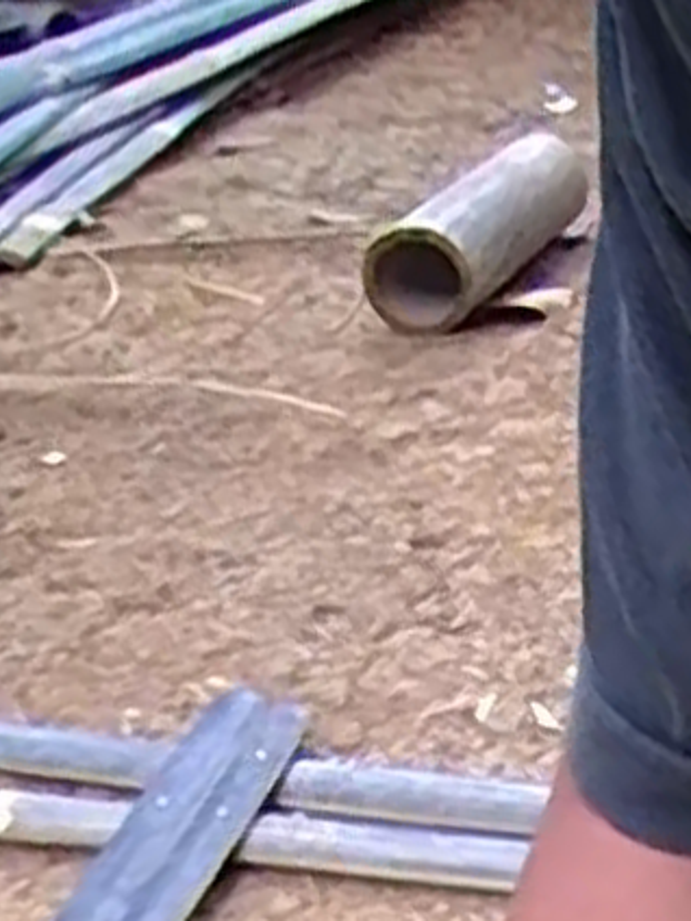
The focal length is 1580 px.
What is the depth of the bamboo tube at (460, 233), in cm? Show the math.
Opposite edges: (375, 312), (579, 154)
True size: about 22.1 cm
Apparent size = sqrt((579 - 375)^2 + (312 - 154)^2) = 258 px
Depth = focal length * true size / apparent size = 1580 * 22.1 / 258 = 135.3 cm
